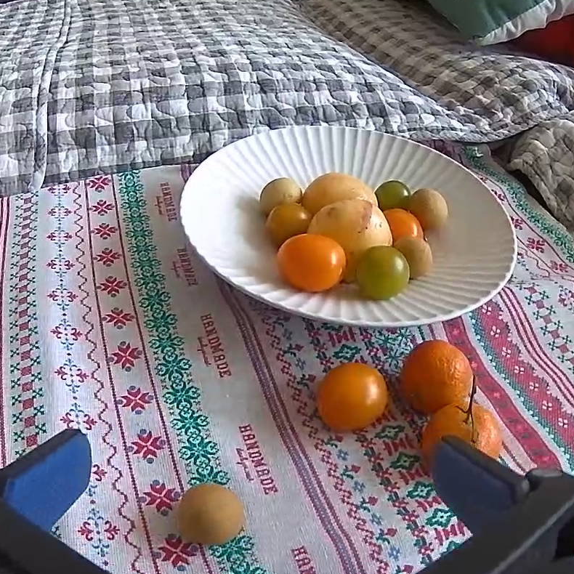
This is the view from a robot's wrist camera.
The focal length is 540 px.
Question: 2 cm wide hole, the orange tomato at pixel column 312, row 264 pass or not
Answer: No.

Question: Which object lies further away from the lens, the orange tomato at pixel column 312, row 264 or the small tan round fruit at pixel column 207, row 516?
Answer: orange tomato

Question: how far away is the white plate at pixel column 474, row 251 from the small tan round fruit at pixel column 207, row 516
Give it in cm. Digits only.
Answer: 22.7

